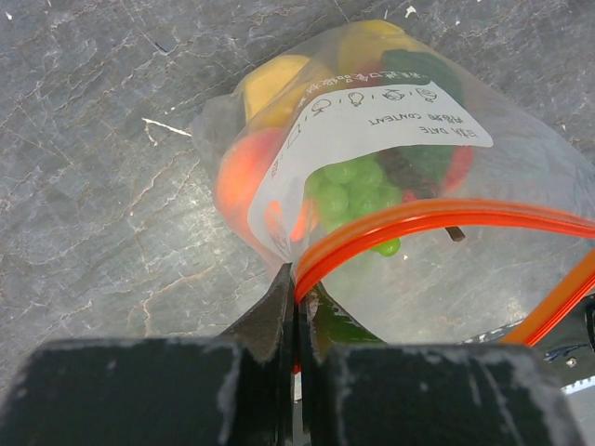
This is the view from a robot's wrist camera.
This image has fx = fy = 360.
For the log: distance between the point at x=62, y=33 and the point at x=478, y=244?
A. 0.431 meters
B. 0.218 meters
Answer:
A
I'd like to know which is nearer the camera: the point at x=478, y=244 or the point at x=62, y=33.
A. the point at x=62, y=33
B. the point at x=478, y=244
Answer:
A
What is the direct line distance between the point at x=465, y=357 and the point at x=15, y=269?
A. 0.263 meters
B. 0.413 meters
C. 0.651 meters
Answer:
B
Please report the distance between the lens and the point at x=211, y=398.
A. 0.019 meters
B. 0.030 meters
C. 0.011 meters
D. 0.007 meters
Answer:
B
I'm wondering how far the point at x=211, y=398 is from the point at x=69, y=126.
A. 0.353 meters
B. 0.895 meters
C. 0.562 meters
D. 0.221 meters
Answer:
A
